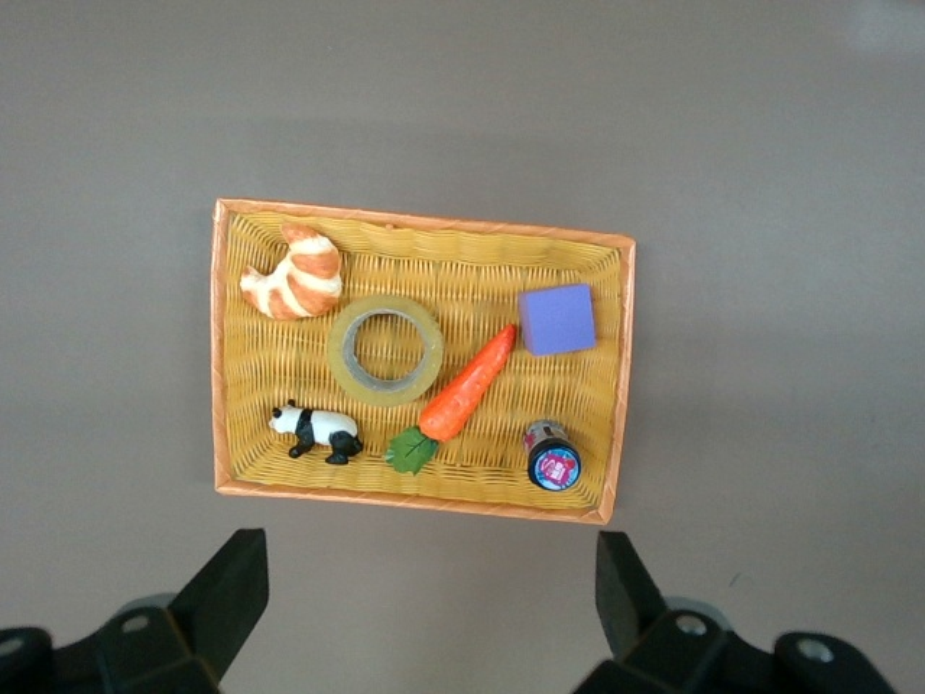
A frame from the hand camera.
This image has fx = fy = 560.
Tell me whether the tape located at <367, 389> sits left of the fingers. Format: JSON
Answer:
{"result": true}
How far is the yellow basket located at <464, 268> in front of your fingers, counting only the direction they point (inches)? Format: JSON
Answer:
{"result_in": 17.0}
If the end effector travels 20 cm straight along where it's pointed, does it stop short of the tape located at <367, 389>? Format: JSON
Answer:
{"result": true}
